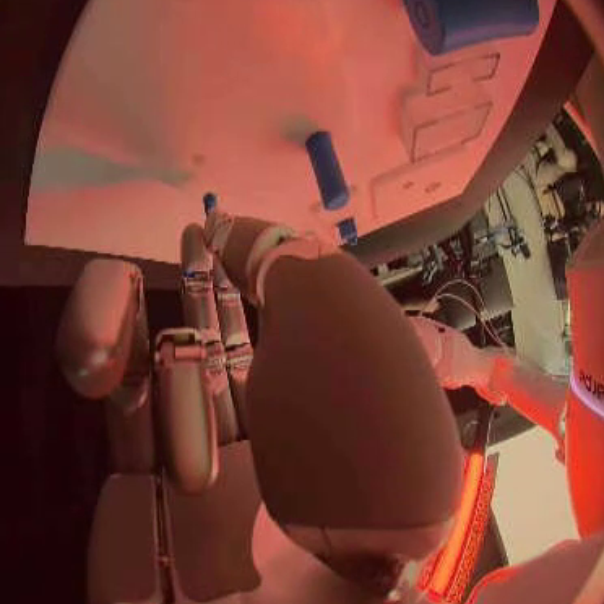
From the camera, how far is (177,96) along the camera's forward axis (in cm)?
7.0

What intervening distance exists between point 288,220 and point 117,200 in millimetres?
162

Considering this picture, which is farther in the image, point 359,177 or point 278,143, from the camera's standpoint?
point 359,177

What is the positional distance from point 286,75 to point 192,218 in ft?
0.387

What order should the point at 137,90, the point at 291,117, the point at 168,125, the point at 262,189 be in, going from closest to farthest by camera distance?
the point at 137,90, the point at 168,125, the point at 291,117, the point at 262,189

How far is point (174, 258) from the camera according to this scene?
0.215 m

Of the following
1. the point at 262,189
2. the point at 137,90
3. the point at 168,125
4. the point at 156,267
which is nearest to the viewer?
the point at 137,90

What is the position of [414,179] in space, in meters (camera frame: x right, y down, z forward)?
(0.126, -0.107, 0.212)

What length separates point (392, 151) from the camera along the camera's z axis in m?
0.167

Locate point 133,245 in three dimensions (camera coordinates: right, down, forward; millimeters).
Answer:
(-150, -42, 157)

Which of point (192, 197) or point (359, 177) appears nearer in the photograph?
point (192, 197)

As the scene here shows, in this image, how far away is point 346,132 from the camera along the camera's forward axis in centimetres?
13.3

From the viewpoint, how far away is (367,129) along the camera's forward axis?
0.136 meters

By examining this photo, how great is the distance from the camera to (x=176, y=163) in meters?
0.104

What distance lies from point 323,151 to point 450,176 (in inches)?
8.53

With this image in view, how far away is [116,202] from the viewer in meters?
0.102

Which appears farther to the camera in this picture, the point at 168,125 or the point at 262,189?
the point at 262,189

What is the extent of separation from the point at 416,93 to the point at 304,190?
0.360ft

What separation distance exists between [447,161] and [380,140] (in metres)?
0.102

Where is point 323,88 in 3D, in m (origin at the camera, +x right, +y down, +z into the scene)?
(0.014, -0.092, 0.097)

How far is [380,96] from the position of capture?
11.1 centimetres

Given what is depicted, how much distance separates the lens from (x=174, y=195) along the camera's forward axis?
12.7 centimetres

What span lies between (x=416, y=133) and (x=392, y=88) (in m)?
0.031
